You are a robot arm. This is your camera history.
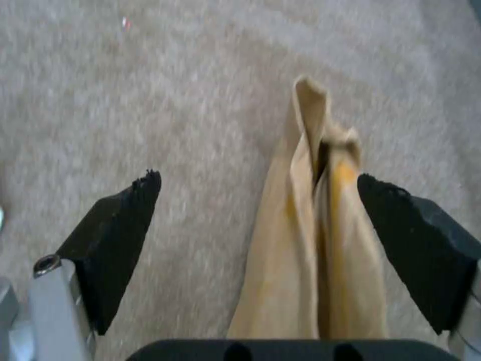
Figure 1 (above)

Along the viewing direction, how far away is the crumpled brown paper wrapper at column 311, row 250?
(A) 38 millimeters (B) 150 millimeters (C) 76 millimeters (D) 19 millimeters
(B) 150 millimeters
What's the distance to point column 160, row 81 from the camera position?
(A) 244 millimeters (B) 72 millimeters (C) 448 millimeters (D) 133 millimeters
(A) 244 millimeters
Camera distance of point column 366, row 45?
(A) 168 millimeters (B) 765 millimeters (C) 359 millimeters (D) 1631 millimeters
(C) 359 millimeters
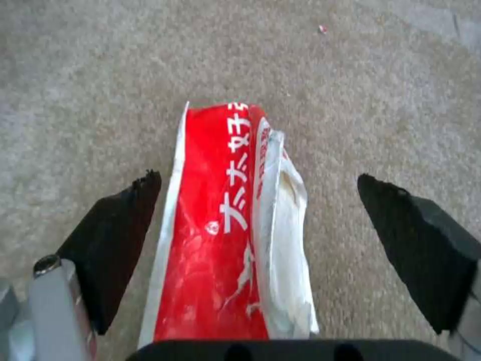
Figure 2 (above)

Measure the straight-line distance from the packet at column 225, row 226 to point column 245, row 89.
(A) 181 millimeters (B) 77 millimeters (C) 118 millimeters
(C) 118 millimeters
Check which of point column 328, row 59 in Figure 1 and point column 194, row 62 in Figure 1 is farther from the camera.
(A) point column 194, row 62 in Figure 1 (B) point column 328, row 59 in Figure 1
(B) point column 328, row 59 in Figure 1
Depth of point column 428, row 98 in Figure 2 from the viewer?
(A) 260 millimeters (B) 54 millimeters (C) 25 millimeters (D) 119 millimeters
(A) 260 millimeters
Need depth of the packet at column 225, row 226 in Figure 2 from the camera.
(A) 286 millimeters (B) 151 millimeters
(B) 151 millimeters
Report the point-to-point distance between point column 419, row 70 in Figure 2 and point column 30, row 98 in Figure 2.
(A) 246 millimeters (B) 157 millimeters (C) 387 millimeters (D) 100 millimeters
(C) 387 millimeters
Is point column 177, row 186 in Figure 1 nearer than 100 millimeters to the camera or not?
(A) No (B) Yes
(A) No
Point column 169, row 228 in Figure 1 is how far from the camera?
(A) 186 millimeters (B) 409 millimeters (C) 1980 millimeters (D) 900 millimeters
(A) 186 millimeters
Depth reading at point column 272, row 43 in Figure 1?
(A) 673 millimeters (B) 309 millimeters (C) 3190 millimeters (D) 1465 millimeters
(B) 309 millimeters
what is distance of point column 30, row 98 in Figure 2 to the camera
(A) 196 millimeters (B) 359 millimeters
(A) 196 millimeters
